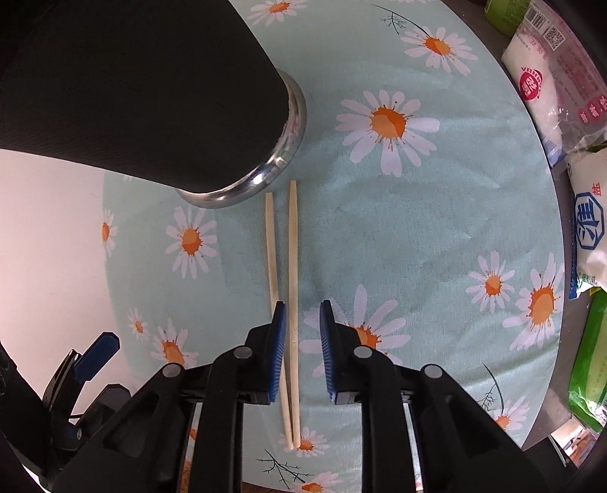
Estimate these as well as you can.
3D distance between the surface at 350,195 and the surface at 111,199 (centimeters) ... 25.1
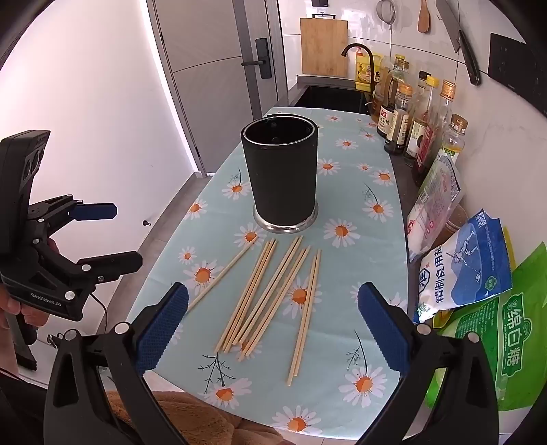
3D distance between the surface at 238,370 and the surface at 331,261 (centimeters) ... 21.0
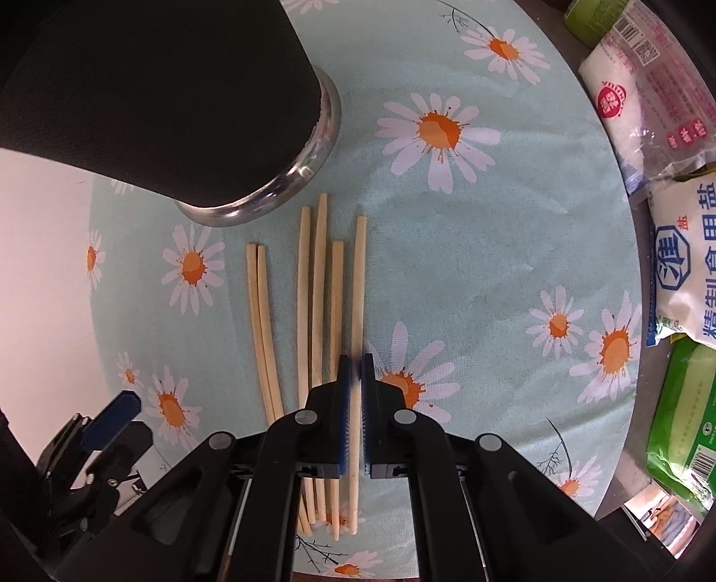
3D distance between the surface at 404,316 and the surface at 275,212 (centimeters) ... 8.1
